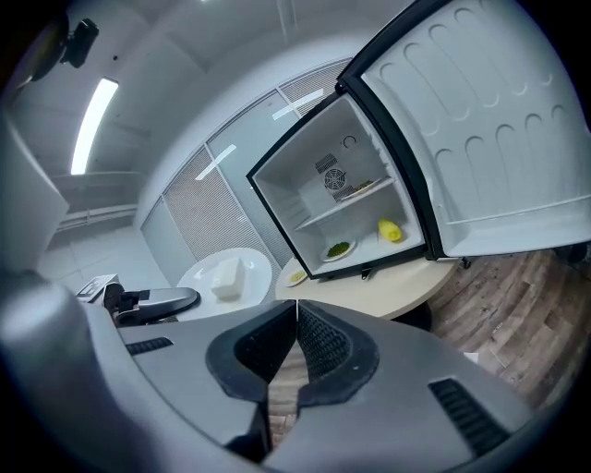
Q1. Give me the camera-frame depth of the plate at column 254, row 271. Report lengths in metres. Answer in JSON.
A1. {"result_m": 0.18}

